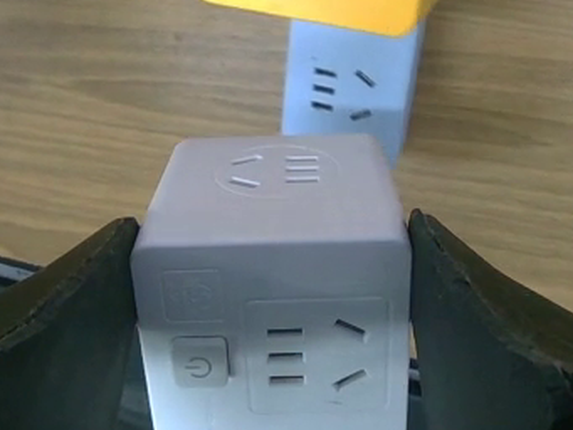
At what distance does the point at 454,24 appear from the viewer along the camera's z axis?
23.0 centimetres

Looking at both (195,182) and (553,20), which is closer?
(195,182)

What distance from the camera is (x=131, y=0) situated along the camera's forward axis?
27.2cm

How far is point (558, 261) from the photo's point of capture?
25.8 cm

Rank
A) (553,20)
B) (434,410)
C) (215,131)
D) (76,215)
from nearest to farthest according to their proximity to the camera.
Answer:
1. (434,410)
2. (553,20)
3. (215,131)
4. (76,215)

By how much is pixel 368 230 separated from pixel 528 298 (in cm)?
4.4

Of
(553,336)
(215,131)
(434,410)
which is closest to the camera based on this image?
(553,336)

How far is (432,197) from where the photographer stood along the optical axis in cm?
26.4

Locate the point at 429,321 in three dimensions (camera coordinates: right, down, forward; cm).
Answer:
(2.7, 2.0, 12.6)

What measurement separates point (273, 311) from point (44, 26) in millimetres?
215

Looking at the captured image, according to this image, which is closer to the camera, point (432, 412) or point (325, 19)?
point (432, 412)

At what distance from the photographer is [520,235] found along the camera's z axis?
0.259 metres

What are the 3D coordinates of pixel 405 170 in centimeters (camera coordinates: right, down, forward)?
(4.8, -1.8, 26.3)

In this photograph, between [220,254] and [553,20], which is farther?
[553,20]

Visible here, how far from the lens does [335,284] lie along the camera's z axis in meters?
0.137

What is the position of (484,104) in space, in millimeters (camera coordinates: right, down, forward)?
(73, -40, 240)

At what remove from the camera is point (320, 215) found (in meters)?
0.143

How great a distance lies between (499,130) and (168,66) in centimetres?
13.9

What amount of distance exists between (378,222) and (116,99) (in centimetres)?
19.4

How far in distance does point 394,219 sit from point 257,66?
142 millimetres

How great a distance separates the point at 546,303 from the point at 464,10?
157mm

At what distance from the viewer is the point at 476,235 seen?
0.871 feet

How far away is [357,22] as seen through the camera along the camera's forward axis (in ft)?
0.508
